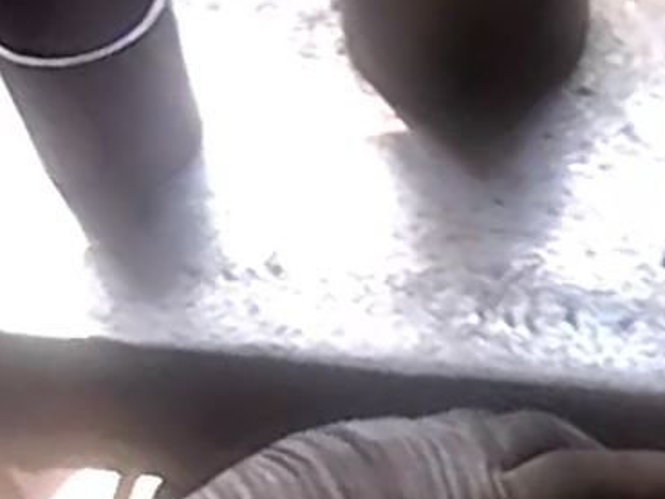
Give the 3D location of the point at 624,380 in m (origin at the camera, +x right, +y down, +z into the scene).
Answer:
(0.112, 0.051, 0.483)

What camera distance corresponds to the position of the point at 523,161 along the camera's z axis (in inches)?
21.48

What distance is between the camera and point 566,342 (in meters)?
0.49

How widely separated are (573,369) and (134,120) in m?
0.21

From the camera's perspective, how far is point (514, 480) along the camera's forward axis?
0.36 meters

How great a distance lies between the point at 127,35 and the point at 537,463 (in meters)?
0.23

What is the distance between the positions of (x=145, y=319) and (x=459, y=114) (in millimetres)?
156

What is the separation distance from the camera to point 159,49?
1.731ft

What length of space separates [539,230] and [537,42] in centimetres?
8.3

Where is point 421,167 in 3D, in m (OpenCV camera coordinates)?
(0.039, -0.035, 0.548)

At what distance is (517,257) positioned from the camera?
51.7cm

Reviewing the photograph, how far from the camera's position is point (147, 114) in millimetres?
545

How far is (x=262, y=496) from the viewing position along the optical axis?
37.1cm

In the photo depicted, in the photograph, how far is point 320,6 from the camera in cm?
60.3

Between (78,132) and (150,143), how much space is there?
3.2cm

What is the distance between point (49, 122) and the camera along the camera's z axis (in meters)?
0.53

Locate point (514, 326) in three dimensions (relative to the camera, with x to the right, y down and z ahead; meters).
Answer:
(0.072, 0.030, 0.500)
